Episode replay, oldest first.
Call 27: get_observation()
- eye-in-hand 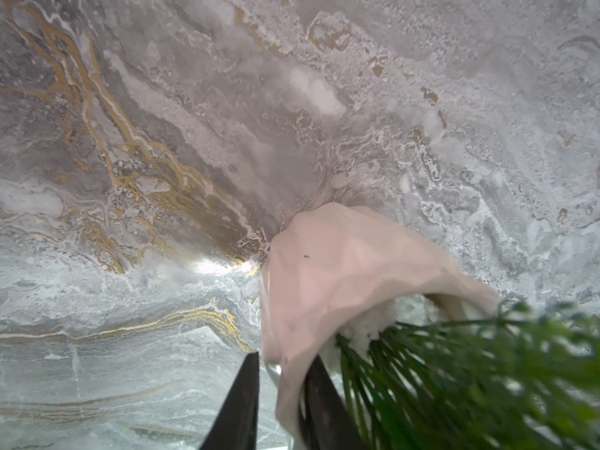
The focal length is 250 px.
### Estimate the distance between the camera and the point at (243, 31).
0.12 metres

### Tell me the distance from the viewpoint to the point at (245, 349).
0.16 metres

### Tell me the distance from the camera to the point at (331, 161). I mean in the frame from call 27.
0.14 metres

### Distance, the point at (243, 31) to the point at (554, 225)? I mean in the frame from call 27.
0.23 metres

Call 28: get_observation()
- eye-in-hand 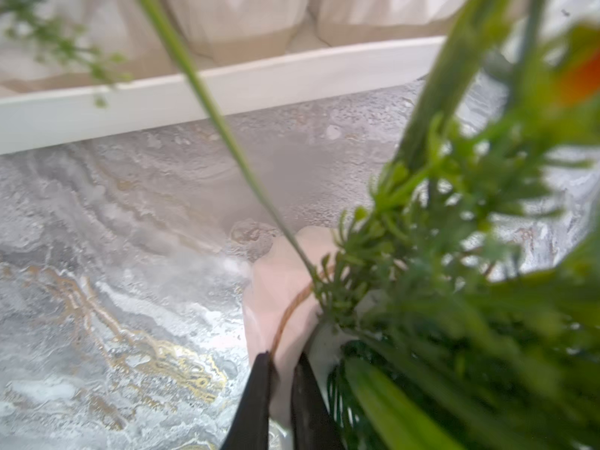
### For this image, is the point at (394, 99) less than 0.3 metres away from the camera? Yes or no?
yes

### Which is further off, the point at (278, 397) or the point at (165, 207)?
the point at (165, 207)

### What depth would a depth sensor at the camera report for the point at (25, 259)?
0.15 metres

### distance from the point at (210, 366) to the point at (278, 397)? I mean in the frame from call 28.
0.12 metres

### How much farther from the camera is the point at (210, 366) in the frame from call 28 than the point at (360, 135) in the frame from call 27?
0.04 metres

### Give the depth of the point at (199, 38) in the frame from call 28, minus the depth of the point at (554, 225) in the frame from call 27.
-0.05 metres

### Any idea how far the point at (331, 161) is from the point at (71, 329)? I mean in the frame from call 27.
0.17 metres

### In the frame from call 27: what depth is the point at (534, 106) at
0.16 metres

